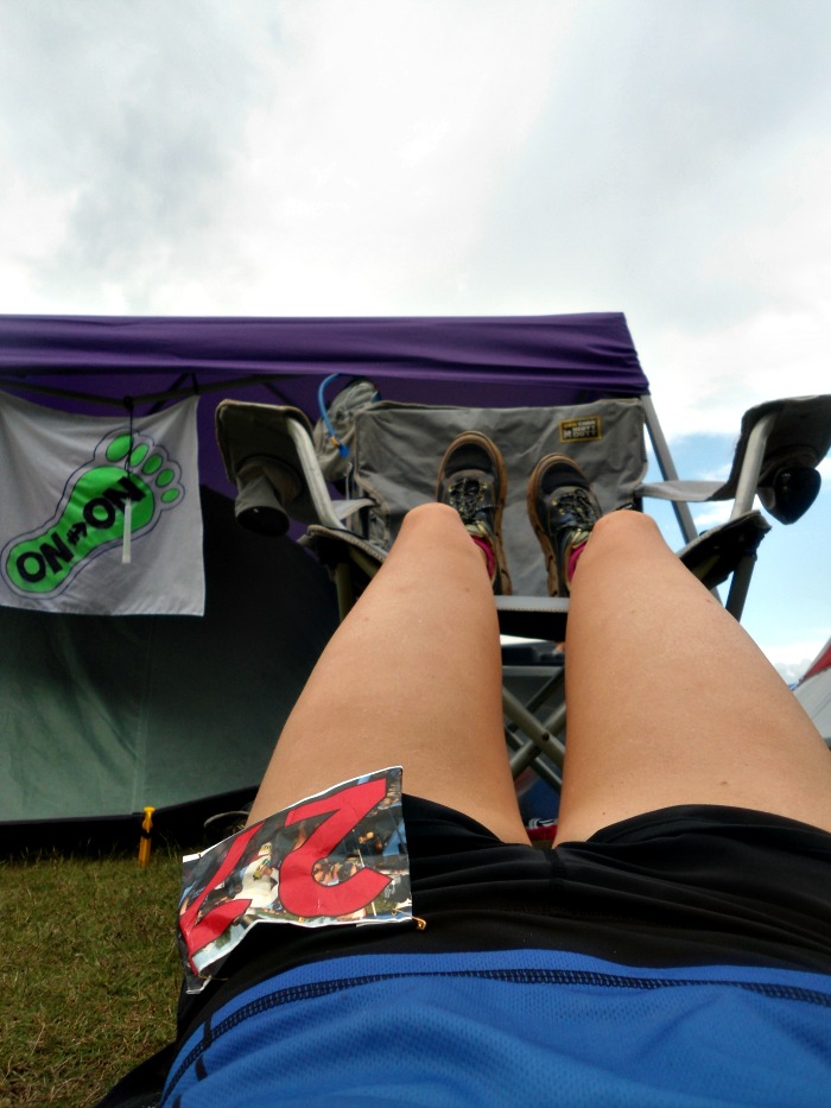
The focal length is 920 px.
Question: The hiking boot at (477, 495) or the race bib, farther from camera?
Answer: Given the hiking boot at (477, 495) and the race bib, the farther one from the lens is the hiking boot.

